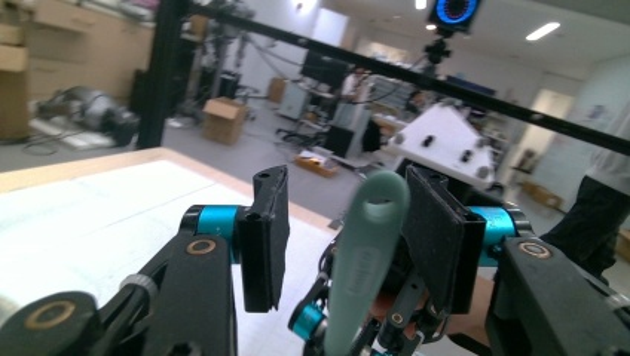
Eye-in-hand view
Query: In terms of depth, which comes first from the camera: the surface at (49, 64) or the surface at (283, 63)?
Result: the surface at (49, 64)
Query: What's the camera's distance to the surface at (303, 177), in meters?
Result: 2.79 m
Query: From where the camera stands, is the surface at (225, 269) or the surface at (192, 150) closer?
Result: the surface at (225, 269)
